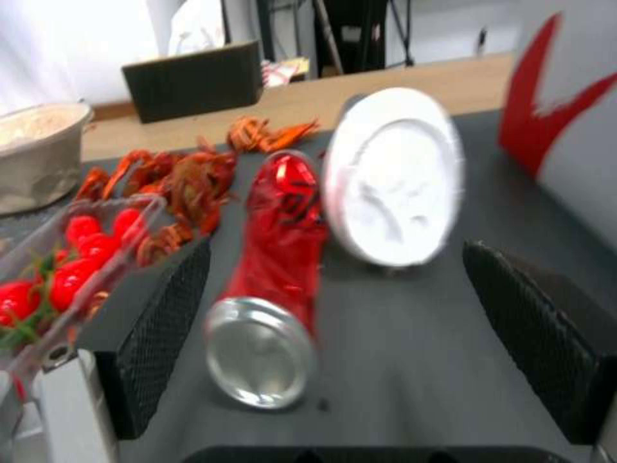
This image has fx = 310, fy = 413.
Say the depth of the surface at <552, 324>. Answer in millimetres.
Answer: about 78 millimetres
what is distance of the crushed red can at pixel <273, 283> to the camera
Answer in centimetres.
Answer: about 14.6 centimetres
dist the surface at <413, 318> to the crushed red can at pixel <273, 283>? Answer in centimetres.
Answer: about 9.6 centimetres
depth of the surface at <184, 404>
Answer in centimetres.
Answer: about 17.3 centimetres
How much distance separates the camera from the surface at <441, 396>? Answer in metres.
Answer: about 0.157 metres
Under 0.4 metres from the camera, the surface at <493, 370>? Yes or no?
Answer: yes
